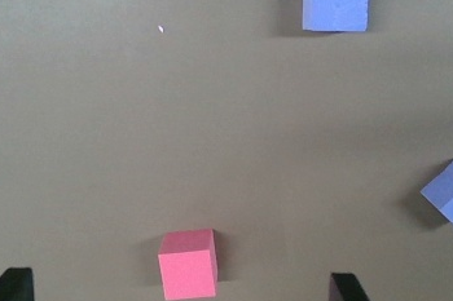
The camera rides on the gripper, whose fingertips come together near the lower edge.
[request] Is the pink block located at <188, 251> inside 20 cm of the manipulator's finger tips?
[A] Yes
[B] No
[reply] B
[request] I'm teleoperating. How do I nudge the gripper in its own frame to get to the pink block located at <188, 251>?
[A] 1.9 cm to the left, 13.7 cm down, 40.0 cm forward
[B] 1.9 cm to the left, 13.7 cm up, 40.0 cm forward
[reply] A
